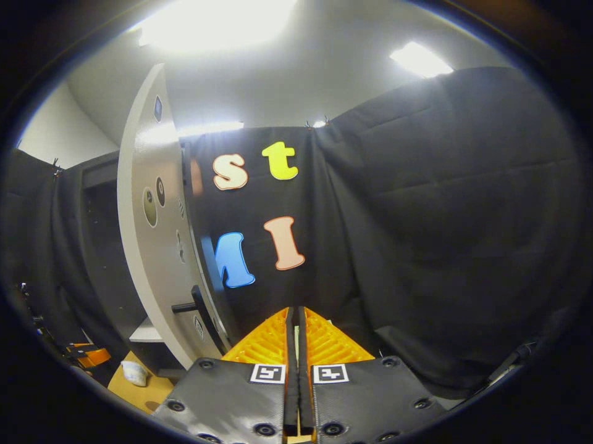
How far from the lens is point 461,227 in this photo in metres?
0.588

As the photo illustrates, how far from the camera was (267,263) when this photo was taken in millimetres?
988

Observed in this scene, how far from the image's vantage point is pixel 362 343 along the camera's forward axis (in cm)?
91.1

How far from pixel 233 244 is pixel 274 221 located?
0.263 metres

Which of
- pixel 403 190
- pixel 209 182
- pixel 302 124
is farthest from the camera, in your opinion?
pixel 302 124

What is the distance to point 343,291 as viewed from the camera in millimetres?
1010

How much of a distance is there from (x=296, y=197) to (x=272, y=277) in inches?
20.97

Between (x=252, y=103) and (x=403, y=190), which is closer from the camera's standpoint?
(x=403, y=190)

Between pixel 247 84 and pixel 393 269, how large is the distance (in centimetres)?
160.6

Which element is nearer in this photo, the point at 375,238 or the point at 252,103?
the point at 375,238

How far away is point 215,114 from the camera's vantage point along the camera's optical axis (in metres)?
1.098

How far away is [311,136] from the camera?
129.0 centimetres

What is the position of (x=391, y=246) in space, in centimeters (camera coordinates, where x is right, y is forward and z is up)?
(45.6, 85.5, -13.0)

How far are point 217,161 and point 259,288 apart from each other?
807 millimetres

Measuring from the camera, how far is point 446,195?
2.088ft

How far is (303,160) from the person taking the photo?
1226mm

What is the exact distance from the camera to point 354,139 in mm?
1018

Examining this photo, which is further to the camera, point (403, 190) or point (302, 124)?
point (302, 124)

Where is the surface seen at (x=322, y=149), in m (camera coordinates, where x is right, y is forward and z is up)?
(0.172, 1.205, 0.540)

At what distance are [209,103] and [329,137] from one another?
0.918 metres

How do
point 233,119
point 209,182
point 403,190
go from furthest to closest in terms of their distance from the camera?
point 233,119 → point 209,182 → point 403,190

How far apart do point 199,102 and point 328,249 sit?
147.7 centimetres

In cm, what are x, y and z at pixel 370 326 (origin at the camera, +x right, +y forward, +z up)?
(41.0, 88.0, -64.5)
